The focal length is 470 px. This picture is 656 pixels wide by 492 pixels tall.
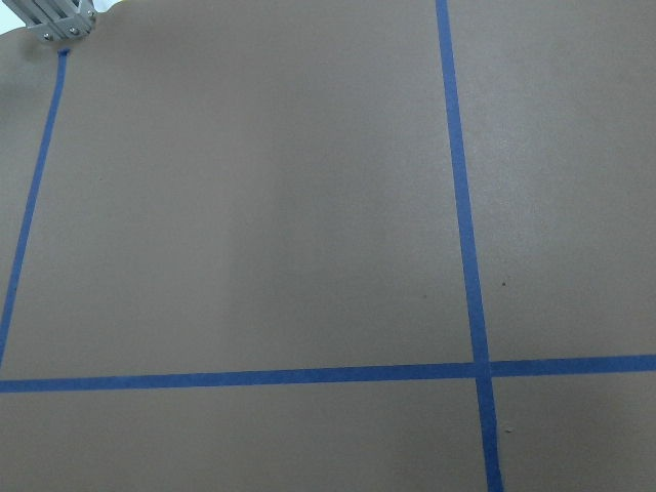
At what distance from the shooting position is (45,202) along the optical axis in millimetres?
452

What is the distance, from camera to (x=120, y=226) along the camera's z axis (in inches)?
16.61

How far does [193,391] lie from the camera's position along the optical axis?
0.35 meters

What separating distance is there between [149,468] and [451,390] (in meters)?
0.22

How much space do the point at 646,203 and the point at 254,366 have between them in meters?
0.30

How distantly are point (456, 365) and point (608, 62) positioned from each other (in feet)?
0.87

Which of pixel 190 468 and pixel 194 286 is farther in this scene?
pixel 194 286

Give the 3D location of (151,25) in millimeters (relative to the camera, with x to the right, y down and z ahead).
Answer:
(-189, -234, 504)

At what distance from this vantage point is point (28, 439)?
0.37 meters

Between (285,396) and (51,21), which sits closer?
(285,396)

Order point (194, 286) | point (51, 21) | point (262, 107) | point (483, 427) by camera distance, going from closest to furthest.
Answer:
1. point (483, 427)
2. point (194, 286)
3. point (262, 107)
4. point (51, 21)

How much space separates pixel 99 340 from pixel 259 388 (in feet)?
0.48

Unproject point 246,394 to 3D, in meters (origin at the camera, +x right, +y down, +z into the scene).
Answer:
(-0.059, 0.109, 0.344)

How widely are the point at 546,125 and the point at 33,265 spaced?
455 millimetres

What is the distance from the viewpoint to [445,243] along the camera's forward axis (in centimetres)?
34.9

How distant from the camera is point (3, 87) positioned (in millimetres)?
525

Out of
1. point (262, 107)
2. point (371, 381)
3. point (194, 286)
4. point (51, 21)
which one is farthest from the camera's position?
point (51, 21)

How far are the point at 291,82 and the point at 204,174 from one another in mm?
116

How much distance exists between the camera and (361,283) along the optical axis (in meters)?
0.35

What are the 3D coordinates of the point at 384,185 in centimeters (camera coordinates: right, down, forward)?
(4.5, -4.7, 37.6)

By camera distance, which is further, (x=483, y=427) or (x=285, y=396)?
(x=285, y=396)

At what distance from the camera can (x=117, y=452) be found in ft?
1.15

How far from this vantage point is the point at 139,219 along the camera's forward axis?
419mm
